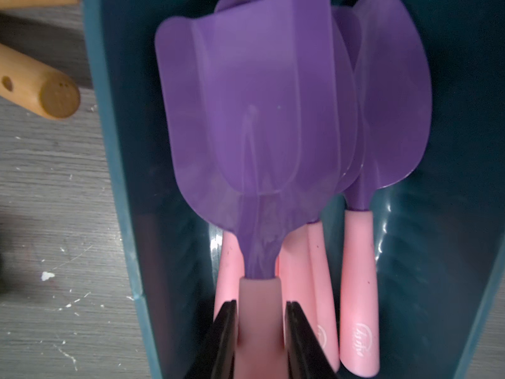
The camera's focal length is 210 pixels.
closer to TCP (the stored purple shovels @ <390, 98>/the dark blue box @ <121, 163>)	The dark blue box
hand-cam up/down offset from the gripper's centerline to the purple shovel @ <255, 114>	7.5 cm up
hand lateral shift for the purple shovel @ <255, 114>	0.5 cm to the left
